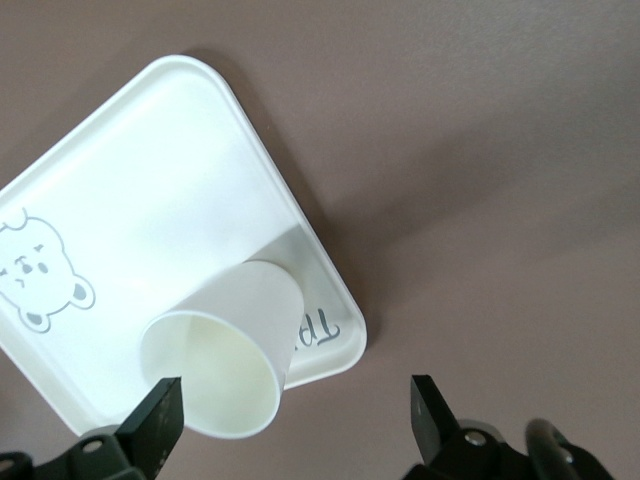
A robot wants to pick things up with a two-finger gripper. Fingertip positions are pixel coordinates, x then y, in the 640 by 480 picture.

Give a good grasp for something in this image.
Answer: [[163, 293], [297, 391]]

